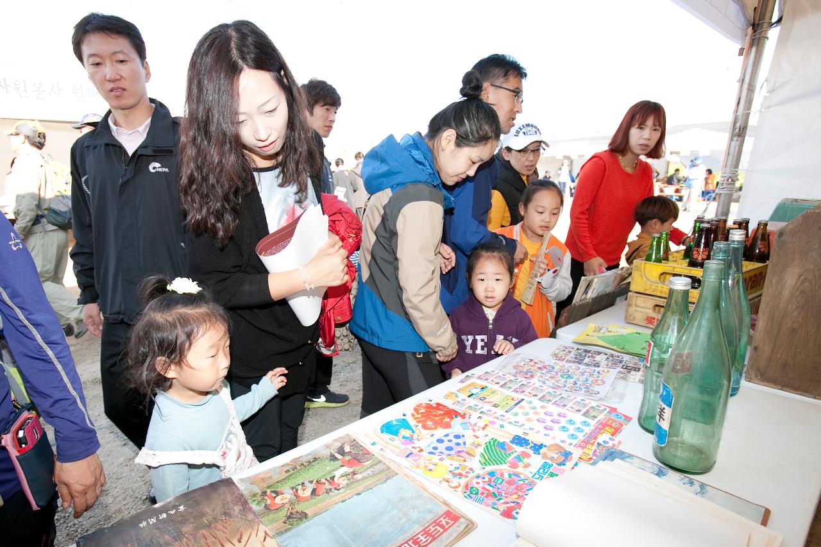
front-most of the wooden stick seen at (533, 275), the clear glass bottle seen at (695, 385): the clear glass bottle
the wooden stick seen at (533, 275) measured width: 0.03 m
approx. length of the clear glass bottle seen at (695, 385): 0.38 m
